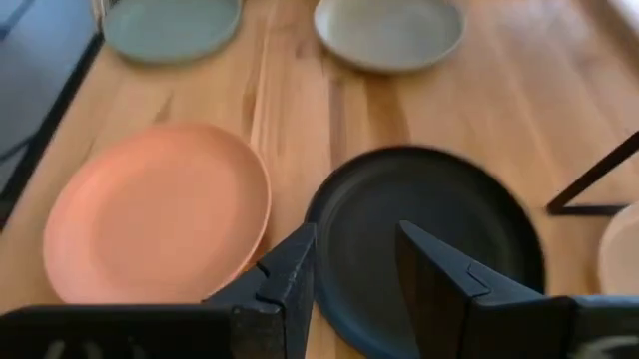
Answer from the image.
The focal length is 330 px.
What's the lateral misalignment of the pink plate at x=156, y=224 relative to the jaws?
Answer: From here, 173 mm to the left.
how do i move the hand so it points straight at the white plate at x=391, y=35, left/right and up/down
Answer: Translate 79 mm to the right and 86 mm up.
tool tip to the black plate at x=415, y=184, distance please
Answer: I estimate 217 mm.
how far ahead along the gripper direction is the white plate at x=391, y=35
Answer: 389 mm more.
How far is the pink plate at x=156, y=224 in front of your fingers, counting only the direction they point?
Answer: Roughly 176 mm ahead of the tips.
